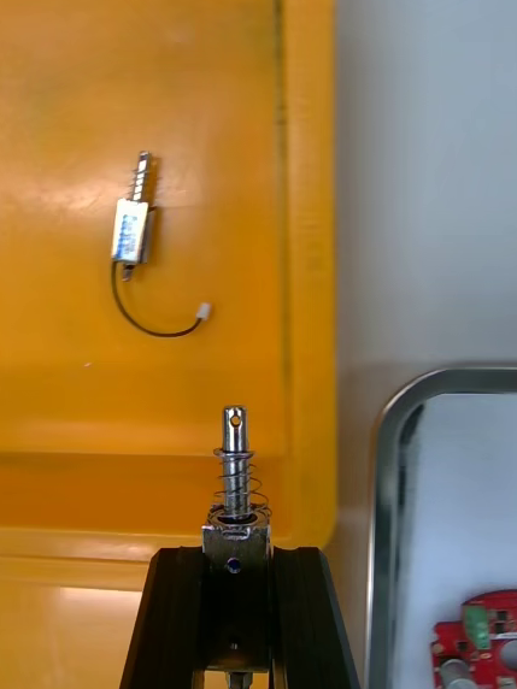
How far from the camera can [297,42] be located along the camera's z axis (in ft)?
0.517

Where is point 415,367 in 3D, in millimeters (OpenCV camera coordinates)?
(81, 12, 247)

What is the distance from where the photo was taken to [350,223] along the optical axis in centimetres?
23.4

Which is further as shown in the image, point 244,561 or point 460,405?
point 460,405

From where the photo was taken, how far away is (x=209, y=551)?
0.318 feet

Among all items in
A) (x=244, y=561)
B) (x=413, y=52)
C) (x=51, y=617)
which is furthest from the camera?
(x=51, y=617)

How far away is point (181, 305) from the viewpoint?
249 millimetres

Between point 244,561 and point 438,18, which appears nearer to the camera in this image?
point 244,561

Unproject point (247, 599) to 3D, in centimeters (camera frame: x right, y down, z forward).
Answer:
(-0.2, 5.1, 9.5)

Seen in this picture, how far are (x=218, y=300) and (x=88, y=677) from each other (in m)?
0.268

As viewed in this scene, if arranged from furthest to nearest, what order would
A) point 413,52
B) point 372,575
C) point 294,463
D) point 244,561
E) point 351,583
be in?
point 351,583
point 372,575
point 413,52
point 294,463
point 244,561

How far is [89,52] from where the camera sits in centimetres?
22.5

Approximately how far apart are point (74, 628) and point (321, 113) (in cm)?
32.9

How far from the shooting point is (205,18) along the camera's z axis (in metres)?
0.218

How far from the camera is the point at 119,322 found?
25.4 centimetres

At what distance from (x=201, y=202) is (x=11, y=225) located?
10.4cm

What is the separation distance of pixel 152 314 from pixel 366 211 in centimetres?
12.2

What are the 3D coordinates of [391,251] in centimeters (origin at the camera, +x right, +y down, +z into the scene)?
(6.5, -4.6, 23.6)

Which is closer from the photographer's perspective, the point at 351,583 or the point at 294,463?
the point at 294,463

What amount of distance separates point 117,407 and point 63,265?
8.3cm

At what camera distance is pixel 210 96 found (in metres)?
0.225

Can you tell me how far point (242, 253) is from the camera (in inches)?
9.48

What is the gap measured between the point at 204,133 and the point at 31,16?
102 millimetres
